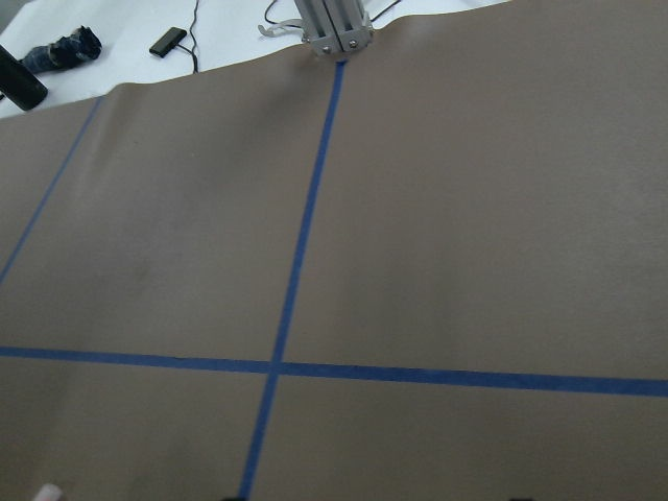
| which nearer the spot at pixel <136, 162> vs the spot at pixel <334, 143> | The spot at pixel <334, 143> |
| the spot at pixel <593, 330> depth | 12.5 in |
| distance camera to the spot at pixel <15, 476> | 17.2 in |
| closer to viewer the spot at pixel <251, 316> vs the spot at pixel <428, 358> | The spot at pixel <428, 358> |
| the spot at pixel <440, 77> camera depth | 19.6 in |
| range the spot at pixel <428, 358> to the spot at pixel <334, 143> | 10.1 in |
